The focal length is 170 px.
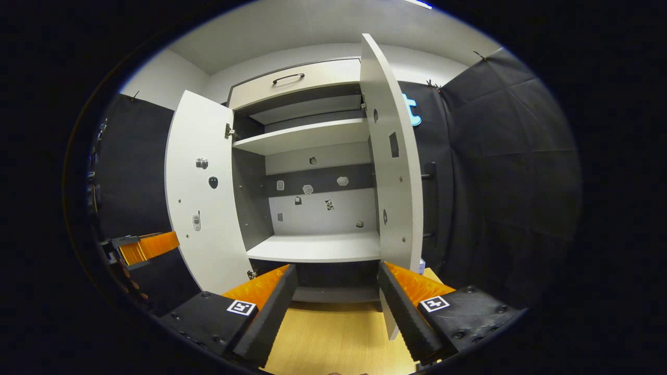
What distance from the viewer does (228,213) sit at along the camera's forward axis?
0.475 metres

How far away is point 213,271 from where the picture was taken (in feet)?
1.127

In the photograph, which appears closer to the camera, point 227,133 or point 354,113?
point 227,133

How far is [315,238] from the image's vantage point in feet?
2.273

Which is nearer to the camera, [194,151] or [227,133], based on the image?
[194,151]

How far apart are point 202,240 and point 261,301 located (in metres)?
0.420

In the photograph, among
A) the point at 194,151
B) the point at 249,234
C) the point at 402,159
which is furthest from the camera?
the point at 249,234

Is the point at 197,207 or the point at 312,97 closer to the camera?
the point at 197,207

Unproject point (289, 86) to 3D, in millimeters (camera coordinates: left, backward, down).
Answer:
(151, -440, -402)

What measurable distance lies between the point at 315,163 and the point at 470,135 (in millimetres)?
888

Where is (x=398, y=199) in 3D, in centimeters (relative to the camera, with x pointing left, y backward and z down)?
(-9.7, -23.8, 1.3)

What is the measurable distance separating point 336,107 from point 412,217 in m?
0.650

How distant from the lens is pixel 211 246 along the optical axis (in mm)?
369

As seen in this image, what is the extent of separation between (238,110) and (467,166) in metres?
1.173

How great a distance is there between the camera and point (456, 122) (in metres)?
0.739

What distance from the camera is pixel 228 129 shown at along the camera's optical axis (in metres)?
0.477

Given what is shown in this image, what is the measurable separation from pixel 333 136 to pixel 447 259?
110.3cm

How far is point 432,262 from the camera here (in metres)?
0.874

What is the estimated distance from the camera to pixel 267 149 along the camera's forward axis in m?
0.663

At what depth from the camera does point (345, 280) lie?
0.604 m

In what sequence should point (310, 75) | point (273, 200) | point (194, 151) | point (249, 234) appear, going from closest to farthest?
1. point (194, 151)
2. point (310, 75)
3. point (249, 234)
4. point (273, 200)

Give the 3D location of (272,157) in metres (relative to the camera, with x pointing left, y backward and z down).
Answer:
(0.304, -0.768, -0.190)

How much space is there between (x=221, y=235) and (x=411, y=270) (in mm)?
519
